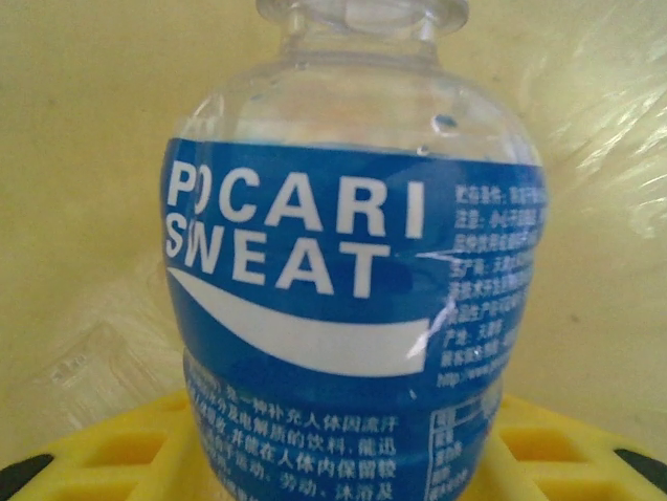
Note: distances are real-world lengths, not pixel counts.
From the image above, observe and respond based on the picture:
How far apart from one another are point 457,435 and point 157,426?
50 mm

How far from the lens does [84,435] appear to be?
0.220 ft

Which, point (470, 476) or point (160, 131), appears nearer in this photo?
point (470, 476)

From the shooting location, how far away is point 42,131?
13.3 cm

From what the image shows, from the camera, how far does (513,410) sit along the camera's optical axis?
76 mm

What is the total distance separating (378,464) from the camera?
0.049 m

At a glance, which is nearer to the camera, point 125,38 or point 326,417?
point 326,417

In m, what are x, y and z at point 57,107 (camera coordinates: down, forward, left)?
(-0.046, 0.129, 0.089)

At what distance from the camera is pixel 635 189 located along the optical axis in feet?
0.392

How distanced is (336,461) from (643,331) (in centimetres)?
12.8

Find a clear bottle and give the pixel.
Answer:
(349,303)

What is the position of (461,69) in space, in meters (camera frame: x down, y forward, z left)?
(-0.056, 0.127, -0.039)

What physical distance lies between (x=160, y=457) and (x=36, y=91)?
117mm

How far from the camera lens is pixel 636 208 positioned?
0.398ft

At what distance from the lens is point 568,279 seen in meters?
0.145

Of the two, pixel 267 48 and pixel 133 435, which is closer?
pixel 133 435

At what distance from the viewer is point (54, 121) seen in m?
0.133
